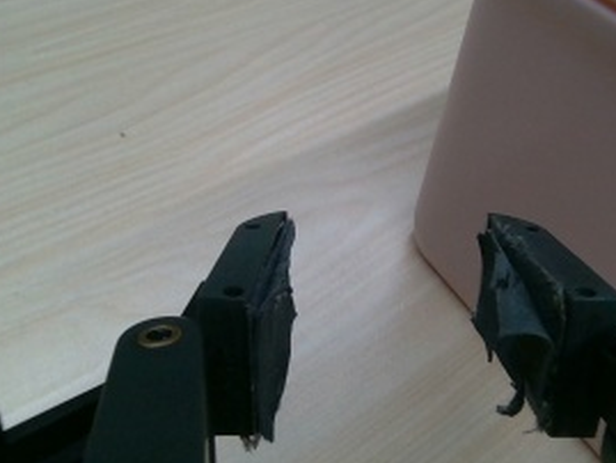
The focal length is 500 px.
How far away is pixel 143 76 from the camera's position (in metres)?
0.274

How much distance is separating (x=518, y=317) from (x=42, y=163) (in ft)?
0.739

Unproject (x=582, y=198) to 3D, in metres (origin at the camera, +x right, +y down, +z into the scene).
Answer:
(0.069, -0.008, 0.119)

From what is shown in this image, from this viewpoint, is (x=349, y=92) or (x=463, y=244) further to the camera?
(x=349, y=92)

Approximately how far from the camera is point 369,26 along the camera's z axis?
0.309 m

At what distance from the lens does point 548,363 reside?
2.94 inches

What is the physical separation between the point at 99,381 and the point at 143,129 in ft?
0.413

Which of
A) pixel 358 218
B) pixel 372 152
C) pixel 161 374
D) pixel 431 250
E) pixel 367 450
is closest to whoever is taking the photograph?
pixel 161 374

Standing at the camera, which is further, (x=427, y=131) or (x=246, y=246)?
(x=427, y=131)

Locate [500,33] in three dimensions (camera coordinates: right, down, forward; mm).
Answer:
(47, -49, 119)

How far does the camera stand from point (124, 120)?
0.254 meters

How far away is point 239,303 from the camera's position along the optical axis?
2.94 inches

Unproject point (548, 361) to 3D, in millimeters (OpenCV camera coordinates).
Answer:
(37, 20, 75)

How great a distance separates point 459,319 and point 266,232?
12.2 cm

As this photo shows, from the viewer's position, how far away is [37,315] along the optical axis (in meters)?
0.192

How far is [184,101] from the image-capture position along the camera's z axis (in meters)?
0.264

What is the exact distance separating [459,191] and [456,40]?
18.0cm

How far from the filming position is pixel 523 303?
8.3 centimetres

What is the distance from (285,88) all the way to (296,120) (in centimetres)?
2.6

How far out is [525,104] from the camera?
0.122 metres

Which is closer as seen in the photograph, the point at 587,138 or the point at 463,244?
the point at 587,138

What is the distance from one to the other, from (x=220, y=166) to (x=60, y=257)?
7.8 centimetres

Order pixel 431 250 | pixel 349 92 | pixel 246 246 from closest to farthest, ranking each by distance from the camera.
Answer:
pixel 246 246 < pixel 431 250 < pixel 349 92
